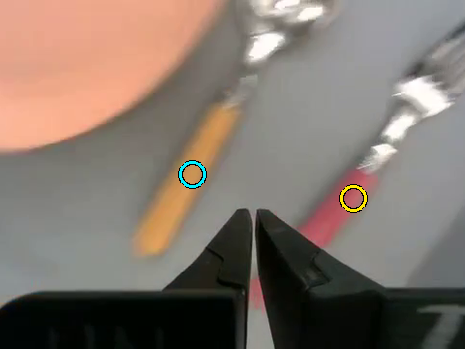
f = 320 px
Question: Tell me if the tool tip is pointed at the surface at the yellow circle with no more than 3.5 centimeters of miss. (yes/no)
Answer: No

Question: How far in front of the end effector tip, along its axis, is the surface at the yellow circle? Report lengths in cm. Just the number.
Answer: 6.5

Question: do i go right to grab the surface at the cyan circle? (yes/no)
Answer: No

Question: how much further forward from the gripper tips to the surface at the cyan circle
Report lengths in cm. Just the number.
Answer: 7.1

